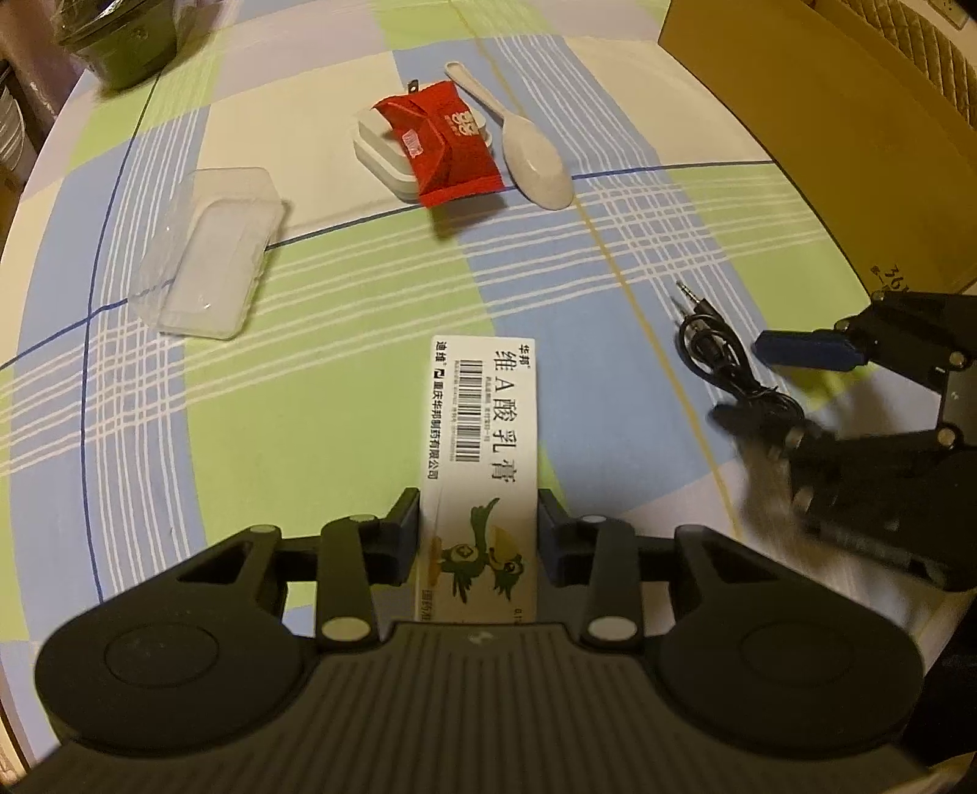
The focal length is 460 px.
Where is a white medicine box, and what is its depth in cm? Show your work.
Pixel: (485, 427)
Edges: (421, 478), (537, 481)
Size in the image = sqrt((537 - 421)^2 + (481 - 478)^2) = 116 px
True size: about 3.8 cm
Depth = focal length * true size / size in the image = 460 * 3.8 / 116 = 15.1 cm
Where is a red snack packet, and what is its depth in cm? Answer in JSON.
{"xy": [445, 143], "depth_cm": 18.2}
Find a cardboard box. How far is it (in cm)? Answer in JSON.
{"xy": [824, 141], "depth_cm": 21.2}
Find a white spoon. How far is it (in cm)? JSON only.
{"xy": [531, 156], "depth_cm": 22.1}
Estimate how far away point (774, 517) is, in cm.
17.5
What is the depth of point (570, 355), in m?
0.198
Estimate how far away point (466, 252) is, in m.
0.214
